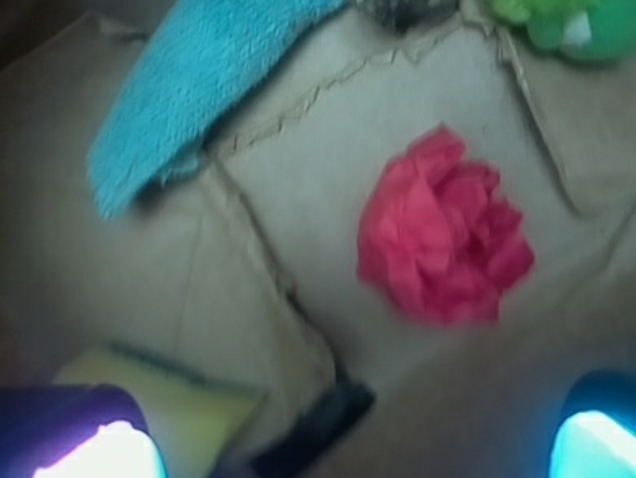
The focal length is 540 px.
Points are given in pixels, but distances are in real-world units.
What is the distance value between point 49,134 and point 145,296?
0.062 m

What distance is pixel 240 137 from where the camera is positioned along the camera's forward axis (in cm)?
18.0

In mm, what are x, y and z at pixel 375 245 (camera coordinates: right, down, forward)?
(16, 2, 154)

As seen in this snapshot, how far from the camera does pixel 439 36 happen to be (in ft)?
0.584

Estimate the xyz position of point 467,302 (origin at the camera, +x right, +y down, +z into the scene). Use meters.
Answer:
(0.041, 0.018, 0.148)

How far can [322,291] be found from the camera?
185mm

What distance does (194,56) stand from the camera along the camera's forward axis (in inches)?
6.05

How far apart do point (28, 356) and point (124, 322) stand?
35 mm

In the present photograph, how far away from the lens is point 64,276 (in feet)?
0.595

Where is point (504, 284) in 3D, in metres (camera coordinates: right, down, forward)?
(0.057, 0.014, 0.163)

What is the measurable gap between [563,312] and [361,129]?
0.093 metres

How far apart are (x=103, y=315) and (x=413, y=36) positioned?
0.459 ft

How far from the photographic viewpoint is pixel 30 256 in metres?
0.181

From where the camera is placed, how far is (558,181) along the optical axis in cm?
18.5

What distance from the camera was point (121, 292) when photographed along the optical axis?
183mm

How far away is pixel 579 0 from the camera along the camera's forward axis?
143 mm

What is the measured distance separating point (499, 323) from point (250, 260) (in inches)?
3.49

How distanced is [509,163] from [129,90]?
126mm
